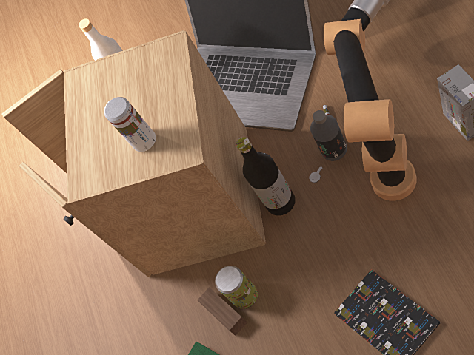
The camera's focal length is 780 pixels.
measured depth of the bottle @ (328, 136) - 1.8 m
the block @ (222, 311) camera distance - 1.8 m
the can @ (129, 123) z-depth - 1.5 m
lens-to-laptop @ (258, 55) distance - 2.1 m
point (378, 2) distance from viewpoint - 1.9 m
